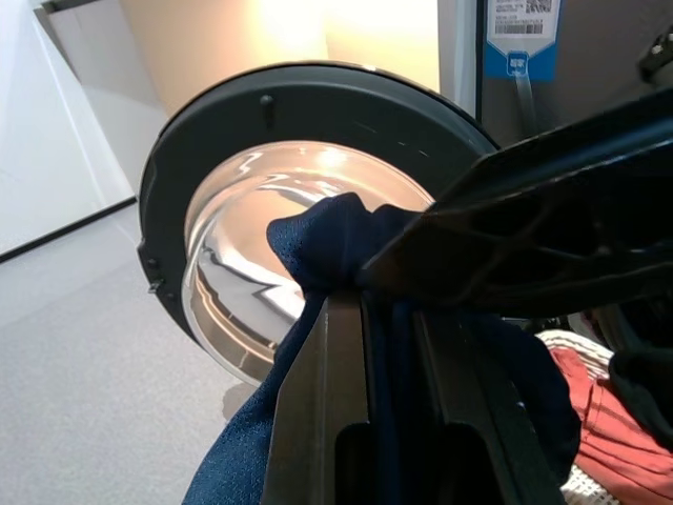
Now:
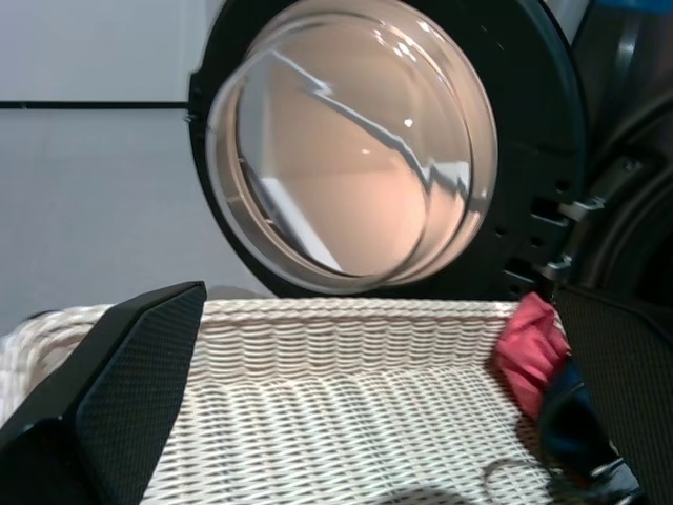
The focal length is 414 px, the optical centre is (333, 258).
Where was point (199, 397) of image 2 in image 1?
out of view
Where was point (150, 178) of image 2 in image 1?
[121, 302]
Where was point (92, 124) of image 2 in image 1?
[39, 269]
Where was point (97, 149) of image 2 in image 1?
[56, 295]
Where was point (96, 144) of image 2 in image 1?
[53, 289]
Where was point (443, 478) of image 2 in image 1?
out of view
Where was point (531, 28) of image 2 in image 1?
[444, 131]
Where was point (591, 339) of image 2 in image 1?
on the gripper
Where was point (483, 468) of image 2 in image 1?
out of view
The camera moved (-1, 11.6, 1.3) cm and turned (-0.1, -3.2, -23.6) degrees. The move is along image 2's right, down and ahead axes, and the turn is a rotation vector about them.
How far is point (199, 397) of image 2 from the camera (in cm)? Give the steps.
Match in image 1: out of view, so can't triangulate
Depth by eye ≈ 28.9 cm
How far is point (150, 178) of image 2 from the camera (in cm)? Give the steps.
Match in image 1: (121, 302)
Lens distortion: small
Corrected for the turn = (121, 302) rotated by (0.1, 3.2, 23.6) degrees = (149, 219)
Parallax in y = 219 − 178 = 41 px
Pixels from centre = 219 − 258 = -39 px
Depth = (focal length × move down − pixels from centre × move ahead) / parallax = (414 × 11.6 − (-39) × 1.3) / 41 = (4802.4 − (-50.7)) / 41 = 4853.1 / 41 = 118.4 cm
